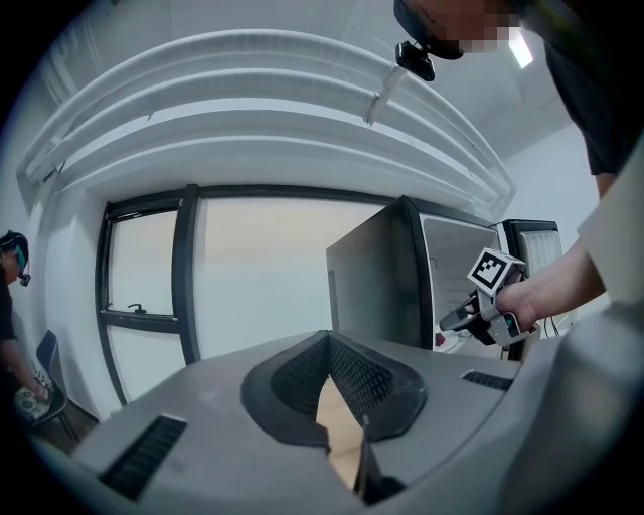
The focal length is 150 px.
Q: distance between the spot at pixel x=246, y=144 and the spot at pixel x=322, y=193? (Unit: mm) No need to be exact. Tell me briefly. About 596 millimetres.
Estimate how far from the lens the spot at pixel x=187, y=226 is. (Unit: mm) No need to be exact. Tell me briefly. Looks like 734 millimetres.
Less than 2400 millimetres between the lens and the spot at pixel x=341, y=219? Yes
how far behind the spot at pixel x=246, y=144, depth-wise, is the spot at pixel x=440, y=189? (Unit: mm) No need to be exact. Tell me briefly. 424 millimetres behind.
Quick one: depth of the spot at pixel x=380, y=360? (Unit: mm) No need to be exact. Tell me briefly. Looks like 66 millimetres.
